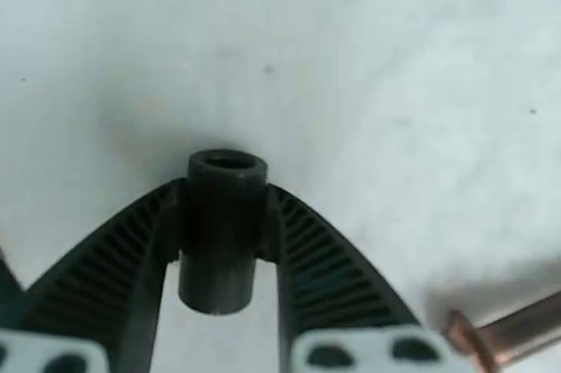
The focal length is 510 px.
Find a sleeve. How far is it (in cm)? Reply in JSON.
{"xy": [224, 239], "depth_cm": 11.6}
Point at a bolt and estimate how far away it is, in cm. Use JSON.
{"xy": [522, 329], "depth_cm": 12.2}
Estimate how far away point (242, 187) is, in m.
0.11
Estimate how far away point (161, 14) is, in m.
0.12
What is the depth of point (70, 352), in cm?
7.4
